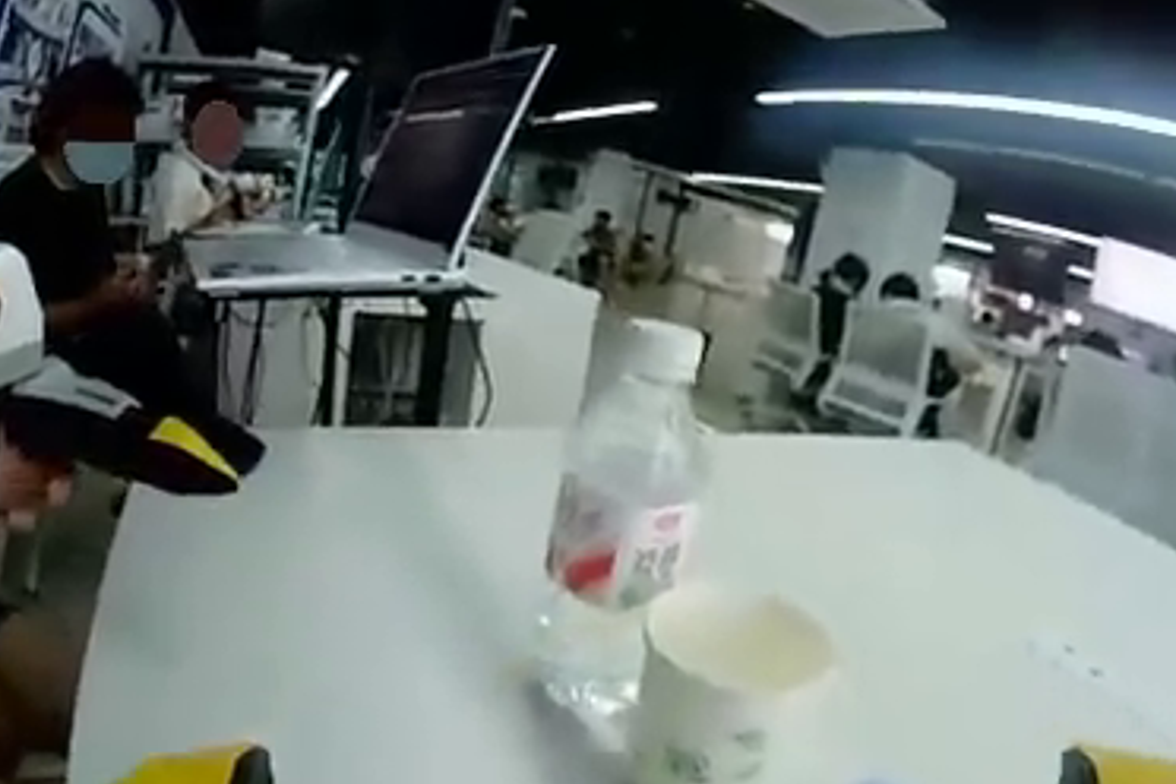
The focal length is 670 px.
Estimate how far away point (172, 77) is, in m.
3.242
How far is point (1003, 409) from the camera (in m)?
3.321
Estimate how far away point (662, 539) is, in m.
0.268
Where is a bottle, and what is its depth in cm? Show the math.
Position in the image: (624, 529)
Edge pixels: (558, 511), (691, 537)
Apparent span = √((691 - 558)² + (537 - 511)²) = 136 px
True span ≈ 5.5 cm
Distance = focal length · true span / apparent span = 670 · 5.5 / 136 = 27.1 cm
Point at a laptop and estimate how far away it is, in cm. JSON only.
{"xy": [453, 131], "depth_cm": 64.4}
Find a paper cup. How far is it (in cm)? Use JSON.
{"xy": [735, 662], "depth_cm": 22.2}
